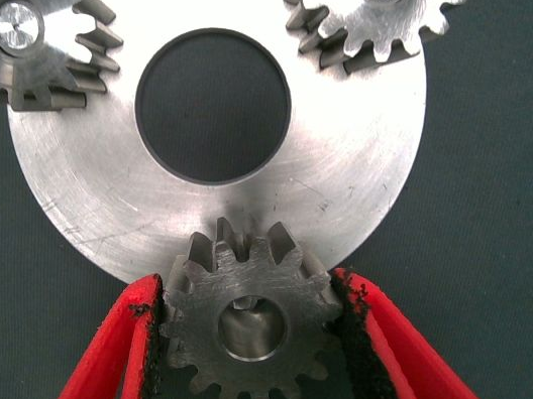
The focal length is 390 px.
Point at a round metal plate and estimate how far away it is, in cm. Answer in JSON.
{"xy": [334, 177], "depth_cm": 13.0}
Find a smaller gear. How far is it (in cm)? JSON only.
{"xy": [253, 285], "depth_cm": 8.4}
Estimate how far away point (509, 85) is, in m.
0.129
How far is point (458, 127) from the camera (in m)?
0.132
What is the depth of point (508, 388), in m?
0.150
